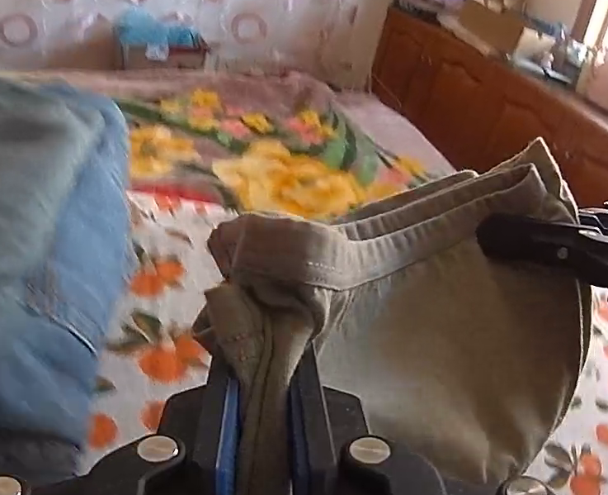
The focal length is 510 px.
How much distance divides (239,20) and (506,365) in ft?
6.675

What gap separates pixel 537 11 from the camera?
74.54 inches

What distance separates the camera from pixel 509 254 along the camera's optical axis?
0.177m

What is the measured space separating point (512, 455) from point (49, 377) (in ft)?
0.512

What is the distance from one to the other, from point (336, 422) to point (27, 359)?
0.120 m

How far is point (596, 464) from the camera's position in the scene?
291 millimetres

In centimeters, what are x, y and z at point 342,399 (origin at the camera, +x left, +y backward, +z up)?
(-0.8, -9.8, -3.0)

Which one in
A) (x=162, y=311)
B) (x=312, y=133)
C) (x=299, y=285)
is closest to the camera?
(x=299, y=285)

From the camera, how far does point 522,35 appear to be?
1613 millimetres

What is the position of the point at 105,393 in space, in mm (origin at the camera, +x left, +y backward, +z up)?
(104, -248, -78)

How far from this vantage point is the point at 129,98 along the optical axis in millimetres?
1129

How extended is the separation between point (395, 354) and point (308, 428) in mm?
65

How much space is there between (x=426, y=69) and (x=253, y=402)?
2.103 meters

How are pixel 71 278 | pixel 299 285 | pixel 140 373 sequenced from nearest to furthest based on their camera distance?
1. pixel 299 285
2. pixel 71 278
3. pixel 140 373

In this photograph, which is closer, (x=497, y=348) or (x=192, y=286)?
(x=497, y=348)

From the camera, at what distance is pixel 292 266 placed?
117 millimetres

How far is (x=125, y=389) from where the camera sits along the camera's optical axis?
0.254 m

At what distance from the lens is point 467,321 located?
0.524 feet

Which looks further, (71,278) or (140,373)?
(140,373)

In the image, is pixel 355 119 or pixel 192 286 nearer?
pixel 192 286

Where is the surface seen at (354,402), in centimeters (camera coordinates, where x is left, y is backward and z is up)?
(-1.0, -9.7, -3.0)

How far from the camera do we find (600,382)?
14.23 inches
